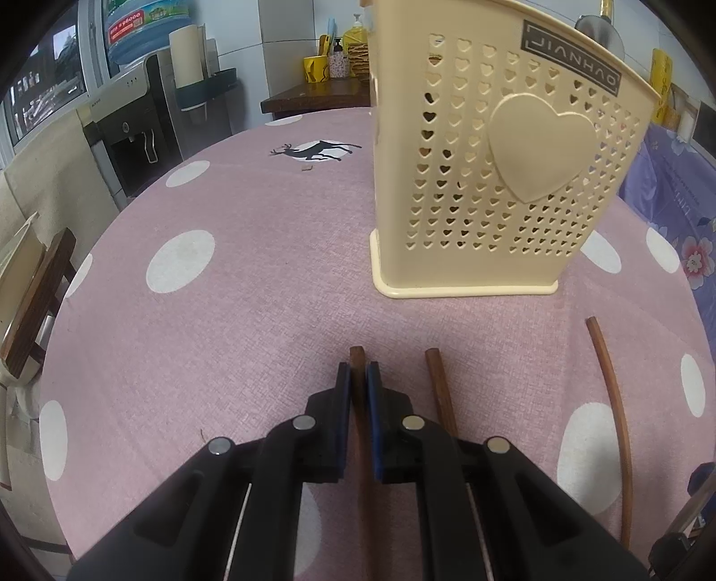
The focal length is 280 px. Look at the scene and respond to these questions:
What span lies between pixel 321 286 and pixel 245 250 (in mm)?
71

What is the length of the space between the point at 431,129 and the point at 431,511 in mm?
111

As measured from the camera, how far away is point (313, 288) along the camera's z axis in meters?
0.165

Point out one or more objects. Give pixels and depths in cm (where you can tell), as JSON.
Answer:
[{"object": "water dispenser", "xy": [148, 134]}, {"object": "cream perforated utensil holder", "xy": [497, 179], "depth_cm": 9.5}, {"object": "chair", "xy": [31, 291]}, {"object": "brown chopstick", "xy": [358, 358], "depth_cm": 13.4}]

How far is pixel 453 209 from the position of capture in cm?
11.4

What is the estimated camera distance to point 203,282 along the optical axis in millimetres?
172

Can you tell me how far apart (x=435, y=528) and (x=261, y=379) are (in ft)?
0.369

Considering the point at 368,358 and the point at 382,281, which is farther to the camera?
the point at 382,281

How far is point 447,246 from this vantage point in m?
0.131

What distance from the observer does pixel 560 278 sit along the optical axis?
0.167 meters

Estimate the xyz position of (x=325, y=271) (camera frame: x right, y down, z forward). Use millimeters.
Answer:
(-21, -18, 173)

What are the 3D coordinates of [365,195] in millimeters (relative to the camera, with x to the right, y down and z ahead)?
(6, -92, 226)

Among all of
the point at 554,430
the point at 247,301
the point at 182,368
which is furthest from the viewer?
the point at 247,301

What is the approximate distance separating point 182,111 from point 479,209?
0.769 metres

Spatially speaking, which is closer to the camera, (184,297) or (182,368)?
(182,368)

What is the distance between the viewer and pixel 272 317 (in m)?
0.153

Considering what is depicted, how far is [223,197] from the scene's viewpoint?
23.9 cm

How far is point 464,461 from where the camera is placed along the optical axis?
0.065 m
